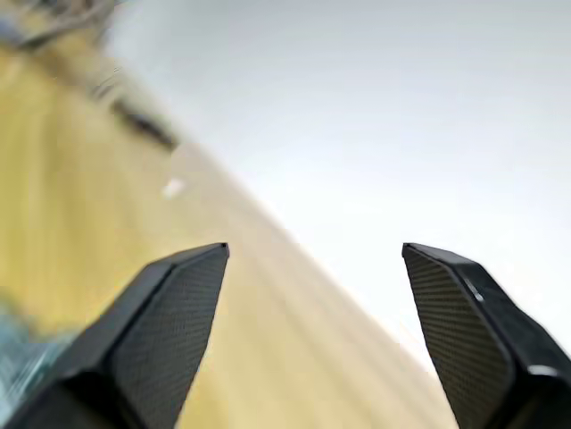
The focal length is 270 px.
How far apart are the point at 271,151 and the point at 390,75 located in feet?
1.199

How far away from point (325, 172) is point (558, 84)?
49.5 cm

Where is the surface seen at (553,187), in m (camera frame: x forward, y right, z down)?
(0.489, 0.480, -0.077)

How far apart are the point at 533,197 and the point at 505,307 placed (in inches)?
23.84

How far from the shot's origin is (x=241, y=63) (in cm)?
87.3

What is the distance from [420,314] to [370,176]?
0.621 meters

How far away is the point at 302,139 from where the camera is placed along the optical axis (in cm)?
77.1

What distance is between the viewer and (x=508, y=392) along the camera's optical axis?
0.165 feet

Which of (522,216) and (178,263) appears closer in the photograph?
(178,263)

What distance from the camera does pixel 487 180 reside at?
1.770ft

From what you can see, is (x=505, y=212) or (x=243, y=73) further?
(x=243, y=73)

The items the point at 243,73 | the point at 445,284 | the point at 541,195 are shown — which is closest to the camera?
the point at 445,284

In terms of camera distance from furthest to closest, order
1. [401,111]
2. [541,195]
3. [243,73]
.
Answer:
[243,73]
[401,111]
[541,195]

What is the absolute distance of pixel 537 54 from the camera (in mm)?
538

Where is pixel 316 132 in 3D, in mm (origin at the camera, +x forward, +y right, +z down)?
(754, 71, -269)

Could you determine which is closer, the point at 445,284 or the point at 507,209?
the point at 445,284

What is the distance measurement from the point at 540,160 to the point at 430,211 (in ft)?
0.674

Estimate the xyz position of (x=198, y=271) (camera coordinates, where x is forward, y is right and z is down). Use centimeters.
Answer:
(8.0, -2.7, 1.2)

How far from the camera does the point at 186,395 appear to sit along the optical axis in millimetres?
74

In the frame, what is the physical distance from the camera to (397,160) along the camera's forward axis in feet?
2.108

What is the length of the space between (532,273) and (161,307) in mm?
642

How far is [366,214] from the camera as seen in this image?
66.0cm

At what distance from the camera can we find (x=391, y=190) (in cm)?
63.8
